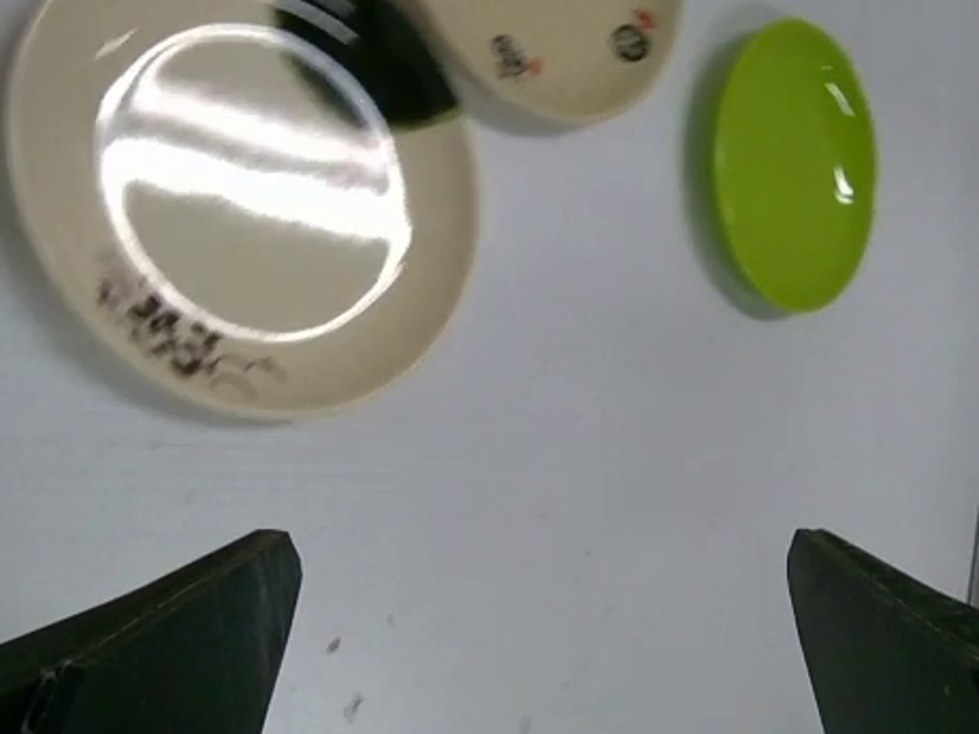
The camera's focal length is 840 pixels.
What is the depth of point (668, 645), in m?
0.436
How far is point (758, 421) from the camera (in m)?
0.467
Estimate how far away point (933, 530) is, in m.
0.630
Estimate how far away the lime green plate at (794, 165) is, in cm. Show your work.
Physical span ≈ 14.8 cm
Edges: (795, 20), (795, 310)
Span in pixels = 310 - 20 = 290 px
Distance = focal length · physical span / span in pixels = 840 · 14.8 / 290 = 42.9 cm
